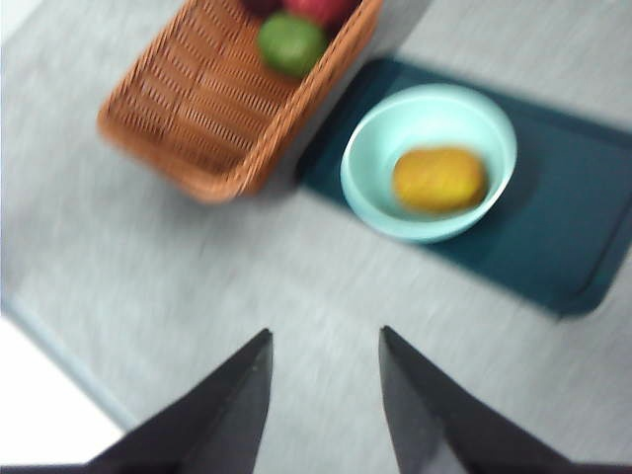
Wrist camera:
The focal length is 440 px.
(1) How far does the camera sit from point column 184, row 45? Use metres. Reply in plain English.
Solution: The range from the camera to point column 184, row 45 is 0.459 metres.
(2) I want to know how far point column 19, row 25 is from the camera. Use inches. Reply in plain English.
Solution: In camera coordinates, point column 19, row 25 has a depth of 25.1 inches.
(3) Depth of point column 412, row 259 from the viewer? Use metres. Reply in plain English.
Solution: The distance from the camera to point column 412, row 259 is 0.362 metres.
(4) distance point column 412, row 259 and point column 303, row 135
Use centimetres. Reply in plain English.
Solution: A straight line from point column 412, row 259 to point column 303, row 135 would be 16.5 centimetres long.
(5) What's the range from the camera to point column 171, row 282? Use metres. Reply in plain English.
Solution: Point column 171, row 282 has a depth from the camera of 0.413 metres.
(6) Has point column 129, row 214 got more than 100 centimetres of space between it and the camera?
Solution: nope
